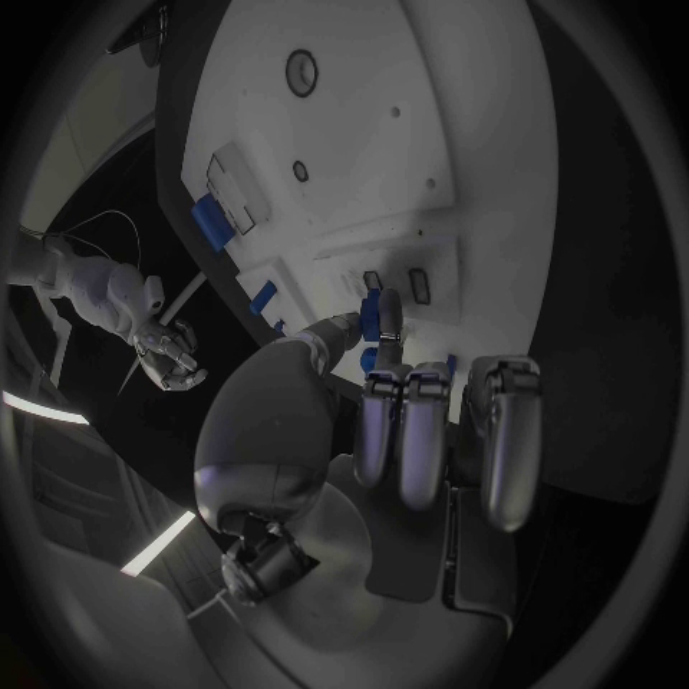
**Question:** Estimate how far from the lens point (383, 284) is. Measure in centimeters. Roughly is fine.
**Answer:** 14

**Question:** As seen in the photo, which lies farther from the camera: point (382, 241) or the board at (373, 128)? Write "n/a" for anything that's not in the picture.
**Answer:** point (382, 241)

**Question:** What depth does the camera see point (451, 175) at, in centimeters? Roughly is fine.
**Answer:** 7

